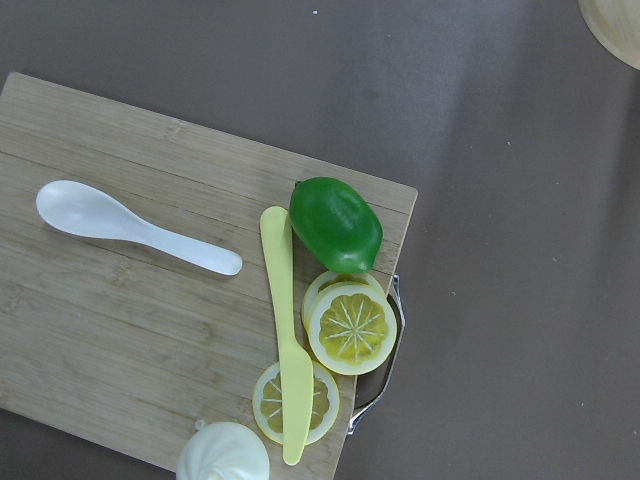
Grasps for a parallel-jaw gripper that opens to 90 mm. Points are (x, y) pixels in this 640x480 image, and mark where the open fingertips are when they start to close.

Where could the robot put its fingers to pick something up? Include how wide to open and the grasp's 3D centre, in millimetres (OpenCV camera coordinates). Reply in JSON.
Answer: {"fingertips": [[134, 258], [156, 205]], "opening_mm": 42, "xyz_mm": [-128, -5, 338]}

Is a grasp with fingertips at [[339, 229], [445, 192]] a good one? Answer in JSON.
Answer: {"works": false, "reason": "finger_hits_object"}

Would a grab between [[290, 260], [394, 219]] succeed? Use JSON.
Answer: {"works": true}

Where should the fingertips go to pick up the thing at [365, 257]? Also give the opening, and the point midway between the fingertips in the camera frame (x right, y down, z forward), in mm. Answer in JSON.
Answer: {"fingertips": [[294, 257], [376, 197]], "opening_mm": 70, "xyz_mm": [10, -8, 318]}

